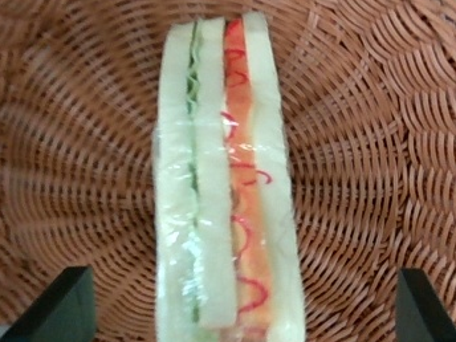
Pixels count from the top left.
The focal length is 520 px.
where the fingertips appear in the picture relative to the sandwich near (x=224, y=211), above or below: below
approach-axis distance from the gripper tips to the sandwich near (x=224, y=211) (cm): 2.2
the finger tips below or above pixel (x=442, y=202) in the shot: below
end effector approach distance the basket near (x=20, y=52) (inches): 4.1
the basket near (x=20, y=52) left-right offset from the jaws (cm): left 12.0
